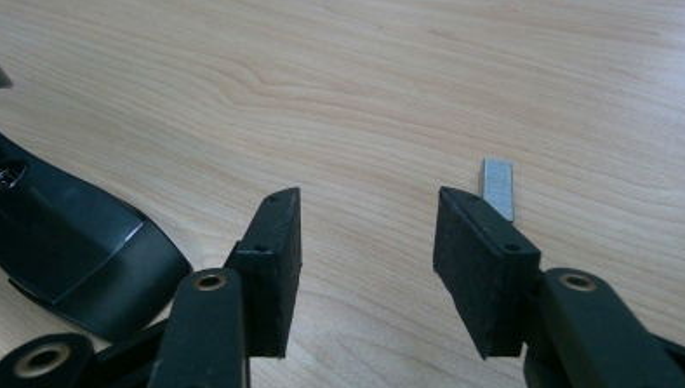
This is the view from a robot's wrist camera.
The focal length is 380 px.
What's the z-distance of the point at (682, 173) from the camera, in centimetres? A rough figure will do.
approximately 18 centimetres
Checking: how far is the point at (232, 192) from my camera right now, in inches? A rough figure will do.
approximately 7 inches
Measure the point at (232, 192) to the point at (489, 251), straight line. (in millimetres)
approximately 135 millimetres
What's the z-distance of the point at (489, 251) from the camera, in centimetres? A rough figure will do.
approximately 7 centimetres
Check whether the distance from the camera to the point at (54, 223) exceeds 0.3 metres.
no
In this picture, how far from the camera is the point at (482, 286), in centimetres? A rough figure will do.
approximately 8 centimetres
